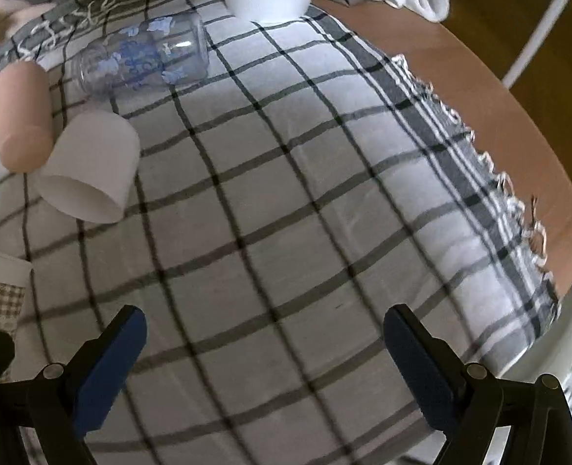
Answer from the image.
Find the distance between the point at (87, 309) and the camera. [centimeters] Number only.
17.4
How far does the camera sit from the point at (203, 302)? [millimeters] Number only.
185
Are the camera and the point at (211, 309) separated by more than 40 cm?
no
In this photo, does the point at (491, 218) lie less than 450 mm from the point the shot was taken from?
yes
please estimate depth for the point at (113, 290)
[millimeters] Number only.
181
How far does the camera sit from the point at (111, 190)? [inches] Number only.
6.3
